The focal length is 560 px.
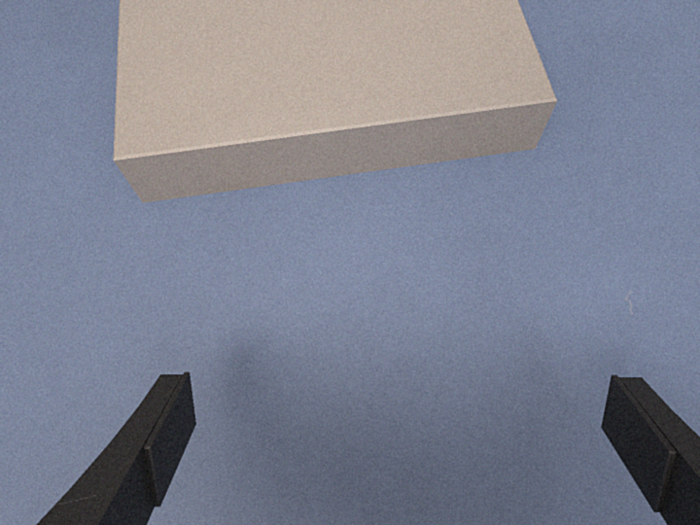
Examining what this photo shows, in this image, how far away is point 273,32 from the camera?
0.203 meters

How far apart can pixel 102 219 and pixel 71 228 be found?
0.037 ft

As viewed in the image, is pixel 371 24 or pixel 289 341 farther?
pixel 371 24

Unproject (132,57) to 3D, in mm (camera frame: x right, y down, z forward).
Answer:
(-78, -73, 199)

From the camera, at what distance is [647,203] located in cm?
20.1

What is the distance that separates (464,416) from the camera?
172 mm

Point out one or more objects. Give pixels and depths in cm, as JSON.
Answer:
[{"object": "box", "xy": [318, 89], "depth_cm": 19.1}]

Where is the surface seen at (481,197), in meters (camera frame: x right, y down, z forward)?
(0.048, -0.024, 0.204)

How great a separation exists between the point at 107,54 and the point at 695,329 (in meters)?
0.250

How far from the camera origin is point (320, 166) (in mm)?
202

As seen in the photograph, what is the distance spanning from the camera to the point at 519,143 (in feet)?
0.678

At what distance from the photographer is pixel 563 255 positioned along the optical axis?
194 mm

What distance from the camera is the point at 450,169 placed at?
0.688ft

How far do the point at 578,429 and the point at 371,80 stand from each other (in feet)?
0.432

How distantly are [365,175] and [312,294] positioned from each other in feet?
0.168

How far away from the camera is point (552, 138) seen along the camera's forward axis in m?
0.214

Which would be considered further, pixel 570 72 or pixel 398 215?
pixel 570 72
